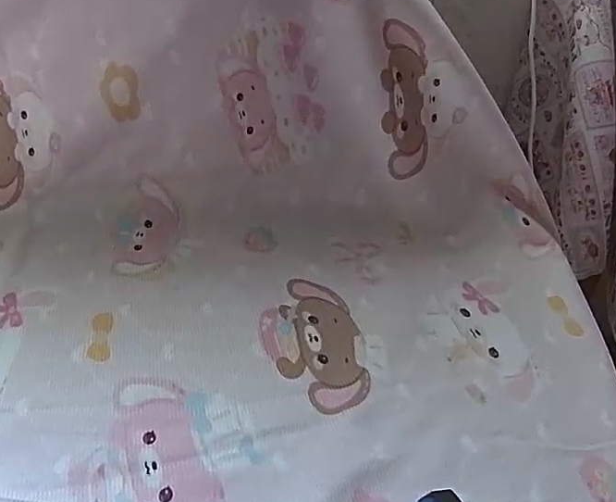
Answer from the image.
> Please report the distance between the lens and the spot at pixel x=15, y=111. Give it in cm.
32.2 centimetres.
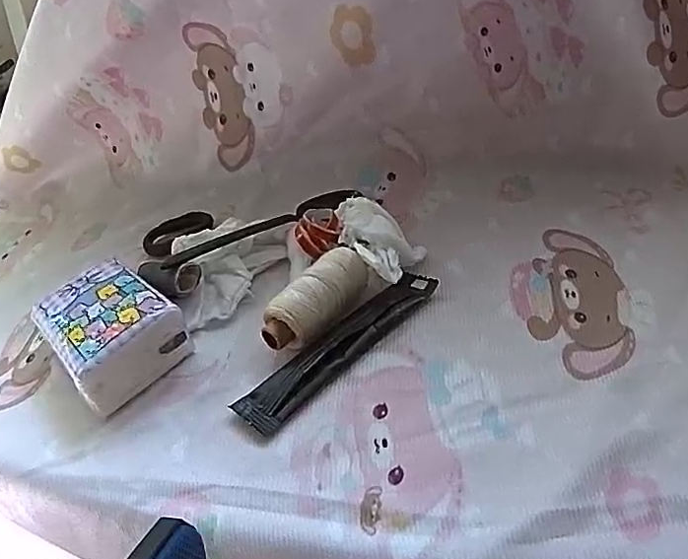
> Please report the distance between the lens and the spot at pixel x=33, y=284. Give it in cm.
34.4 centimetres.
